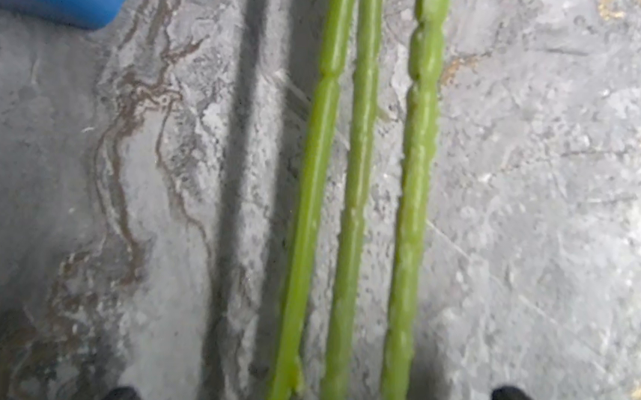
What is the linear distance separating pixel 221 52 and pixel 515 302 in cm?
8.4

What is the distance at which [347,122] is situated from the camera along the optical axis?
112 mm

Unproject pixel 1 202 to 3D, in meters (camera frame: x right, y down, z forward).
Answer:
(-0.075, 0.000, 0.121)

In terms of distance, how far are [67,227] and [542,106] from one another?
112 mm

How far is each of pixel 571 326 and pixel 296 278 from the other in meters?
0.06

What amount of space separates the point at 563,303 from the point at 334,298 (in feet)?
0.17

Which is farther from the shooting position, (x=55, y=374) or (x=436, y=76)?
(x=55, y=374)

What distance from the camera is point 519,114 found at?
0.359 ft

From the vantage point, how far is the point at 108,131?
11.6 cm

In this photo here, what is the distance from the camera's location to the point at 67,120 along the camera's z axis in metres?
0.12

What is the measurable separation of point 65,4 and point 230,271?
0.210 ft

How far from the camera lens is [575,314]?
116 millimetres

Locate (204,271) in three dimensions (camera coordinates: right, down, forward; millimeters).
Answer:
(-27, 14, 120)

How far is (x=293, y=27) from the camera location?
11.0 centimetres

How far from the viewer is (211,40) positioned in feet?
0.36

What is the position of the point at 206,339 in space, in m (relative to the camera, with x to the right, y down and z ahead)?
(-0.026, 0.029, 0.122)

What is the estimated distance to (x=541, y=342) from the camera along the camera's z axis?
0.384ft

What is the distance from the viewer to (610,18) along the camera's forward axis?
0.344ft

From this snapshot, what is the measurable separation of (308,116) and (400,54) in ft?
0.08

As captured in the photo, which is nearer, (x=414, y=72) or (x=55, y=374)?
(x=414, y=72)
